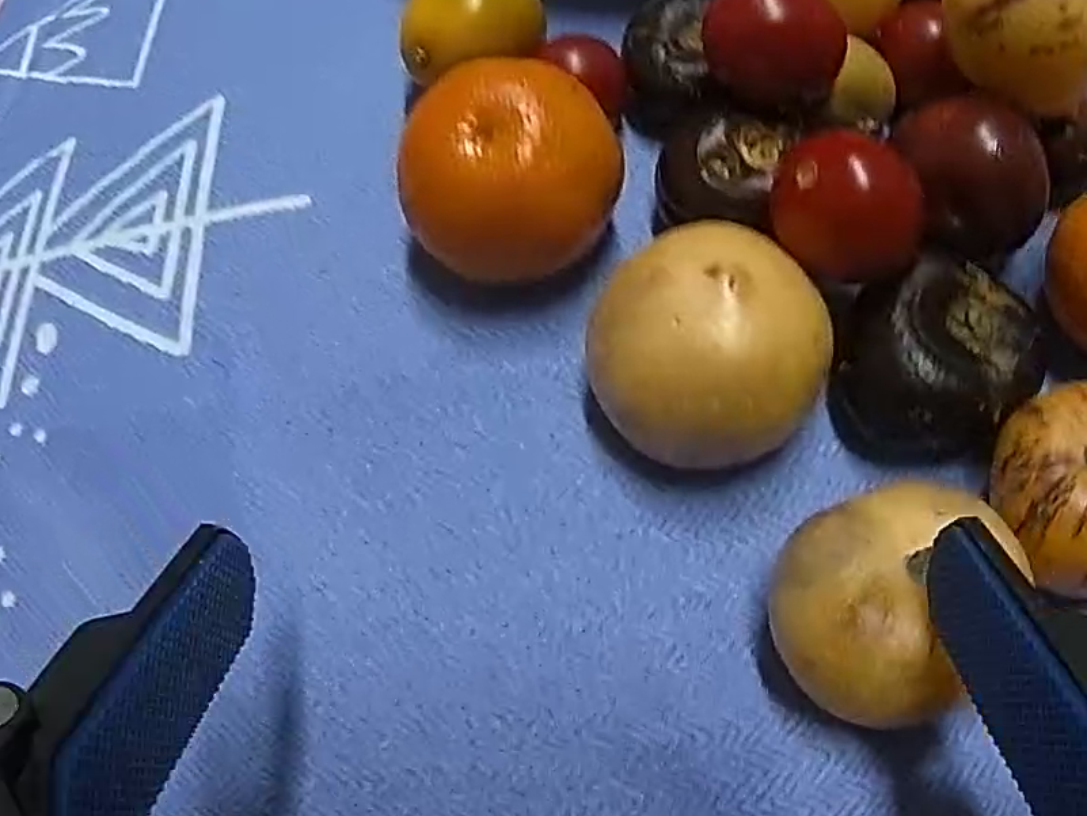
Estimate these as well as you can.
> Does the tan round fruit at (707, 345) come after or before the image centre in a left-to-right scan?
after
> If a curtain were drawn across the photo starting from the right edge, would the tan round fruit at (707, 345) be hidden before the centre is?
yes
